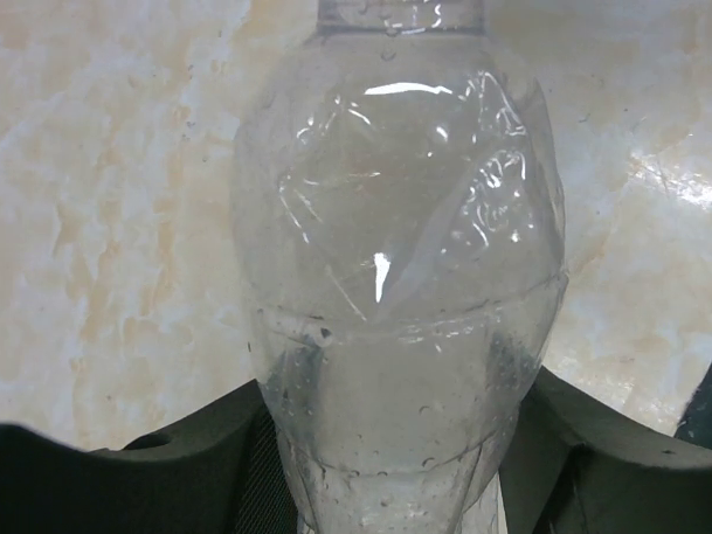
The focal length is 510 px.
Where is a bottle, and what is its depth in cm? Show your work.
Location: (400, 199)
Edges: (245, 286), (564, 272)
Size in the image = sqrt((564 - 245)^2 + (286 - 272)^2) = 319 px
Physical size ≈ 15.2 cm
Depth = focal length * physical size / size in the image = 510 * 15.2 / 319 = 24.3 cm
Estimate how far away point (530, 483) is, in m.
0.105
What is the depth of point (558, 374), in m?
0.222
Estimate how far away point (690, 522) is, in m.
0.053
